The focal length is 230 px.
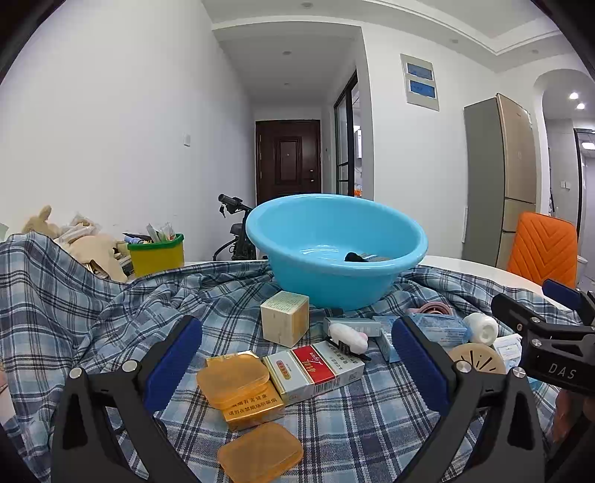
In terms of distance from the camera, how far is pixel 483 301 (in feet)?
0.975

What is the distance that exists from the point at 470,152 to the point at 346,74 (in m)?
1.557

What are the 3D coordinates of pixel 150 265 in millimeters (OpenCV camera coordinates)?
(-332, 31, 438)

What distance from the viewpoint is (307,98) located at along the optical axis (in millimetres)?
3208

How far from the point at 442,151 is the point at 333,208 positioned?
1619 mm

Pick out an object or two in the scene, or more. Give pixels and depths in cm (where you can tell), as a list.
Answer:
- plaid cloth (93,312)
- yellow-green bin (156,255): 43.7 cm
- red-and-white cigarette pack (316,370): 19.5 cm
- blue basin (337,245): 51.1 cm
- beige cube box (285,318): 25.2 cm

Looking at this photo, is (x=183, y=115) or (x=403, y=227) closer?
(x=403, y=227)

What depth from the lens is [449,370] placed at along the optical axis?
0.202ft

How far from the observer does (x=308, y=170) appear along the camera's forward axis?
3.986m

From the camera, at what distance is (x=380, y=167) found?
1.504 meters

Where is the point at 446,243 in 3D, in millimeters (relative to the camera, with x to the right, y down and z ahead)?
(1279, -65, 1673)

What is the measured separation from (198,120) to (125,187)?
91.6 centimetres

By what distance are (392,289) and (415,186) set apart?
148.8 cm

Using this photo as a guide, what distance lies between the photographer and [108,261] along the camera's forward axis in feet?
1.329

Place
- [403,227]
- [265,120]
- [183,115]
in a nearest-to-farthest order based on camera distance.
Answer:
1. [403,227]
2. [183,115]
3. [265,120]

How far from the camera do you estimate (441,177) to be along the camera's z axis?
1.514 m

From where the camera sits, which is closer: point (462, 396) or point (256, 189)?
point (462, 396)

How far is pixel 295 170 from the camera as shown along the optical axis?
13.055ft
